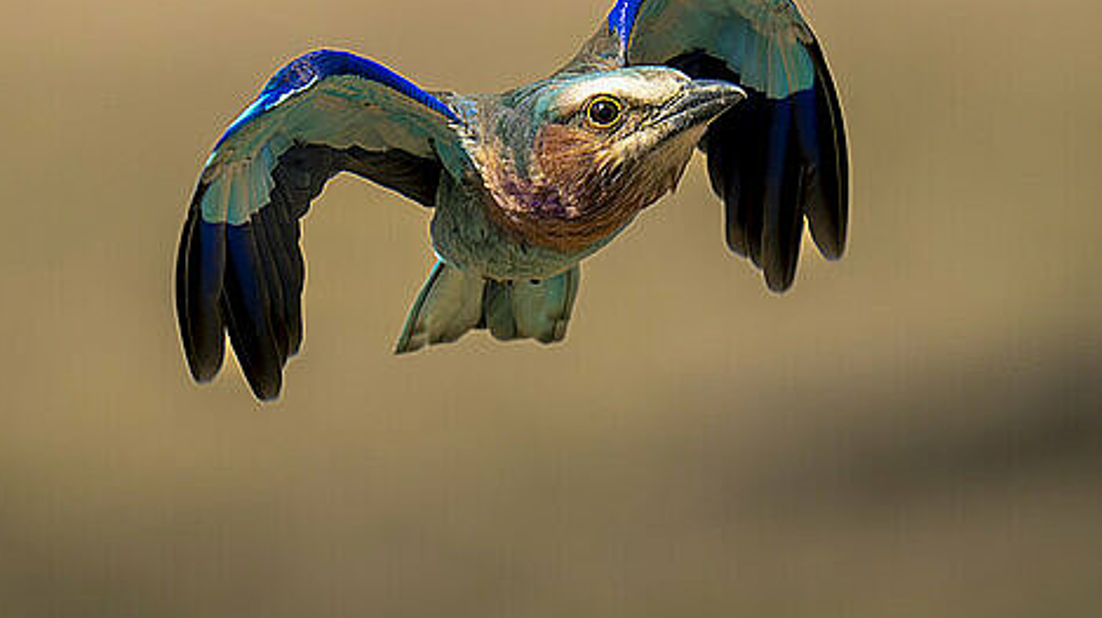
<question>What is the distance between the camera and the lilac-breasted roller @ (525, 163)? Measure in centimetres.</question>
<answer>124.3 centimetres</answer>
